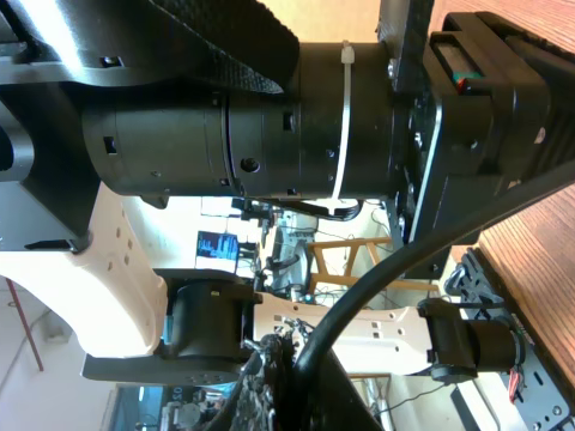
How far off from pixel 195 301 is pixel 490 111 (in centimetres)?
30.7

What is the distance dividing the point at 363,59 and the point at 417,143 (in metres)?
0.034

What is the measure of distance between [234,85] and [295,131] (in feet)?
0.076

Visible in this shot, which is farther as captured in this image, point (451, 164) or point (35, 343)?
point (35, 343)

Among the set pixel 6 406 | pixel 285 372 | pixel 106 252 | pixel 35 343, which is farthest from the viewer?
pixel 35 343

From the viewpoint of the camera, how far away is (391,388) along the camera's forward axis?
1.910m

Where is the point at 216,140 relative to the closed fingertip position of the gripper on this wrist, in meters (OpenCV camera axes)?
(-0.027, -0.059, 0.032)

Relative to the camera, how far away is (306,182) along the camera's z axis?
0.439 feet

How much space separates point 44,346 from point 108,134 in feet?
14.879

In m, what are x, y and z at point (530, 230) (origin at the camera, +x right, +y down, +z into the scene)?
(0.311, 0.019, 0.481)

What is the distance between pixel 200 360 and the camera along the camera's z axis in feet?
1.086

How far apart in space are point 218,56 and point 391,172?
65 mm

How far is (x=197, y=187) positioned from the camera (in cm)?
14.0

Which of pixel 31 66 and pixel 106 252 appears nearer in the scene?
pixel 31 66

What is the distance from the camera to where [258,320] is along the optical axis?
36.5cm

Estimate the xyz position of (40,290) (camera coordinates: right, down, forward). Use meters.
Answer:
(-0.140, 0.043, 0.226)

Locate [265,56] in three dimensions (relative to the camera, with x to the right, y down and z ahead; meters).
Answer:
(-0.006, -0.047, 0.114)

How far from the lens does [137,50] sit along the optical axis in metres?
0.097

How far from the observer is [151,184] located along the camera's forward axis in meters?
0.140

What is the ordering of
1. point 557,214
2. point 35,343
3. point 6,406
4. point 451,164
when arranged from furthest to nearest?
point 35,343 > point 6,406 > point 557,214 > point 451,164

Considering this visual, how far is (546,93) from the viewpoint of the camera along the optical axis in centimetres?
9.6

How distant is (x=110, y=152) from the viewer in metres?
0.133

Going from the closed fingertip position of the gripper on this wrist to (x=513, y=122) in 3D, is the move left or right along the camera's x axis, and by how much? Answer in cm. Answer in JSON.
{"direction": "right", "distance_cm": 5.4}

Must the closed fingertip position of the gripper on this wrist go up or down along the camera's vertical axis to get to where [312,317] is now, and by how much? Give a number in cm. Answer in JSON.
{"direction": "down", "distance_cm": 6.9}

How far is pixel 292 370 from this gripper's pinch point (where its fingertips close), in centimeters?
2.1

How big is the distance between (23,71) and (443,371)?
17.53 inches
